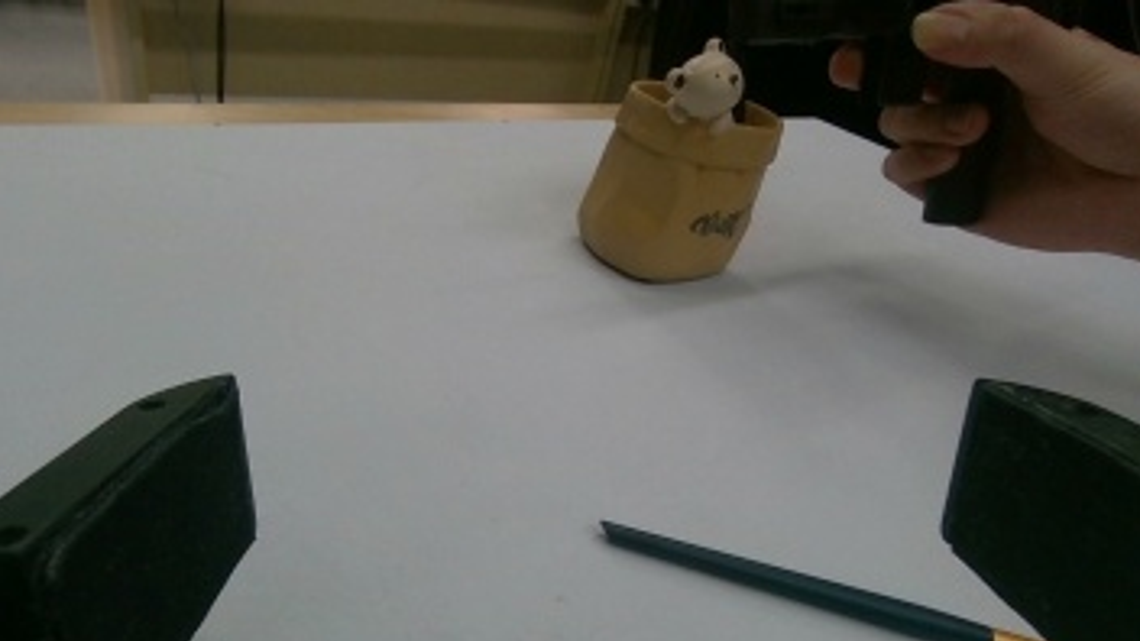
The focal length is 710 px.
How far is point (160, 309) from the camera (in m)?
0.247
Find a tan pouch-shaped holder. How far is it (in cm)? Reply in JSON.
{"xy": [665, 212], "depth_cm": 31.6}
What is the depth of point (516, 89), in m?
1.754
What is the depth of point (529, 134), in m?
0.490
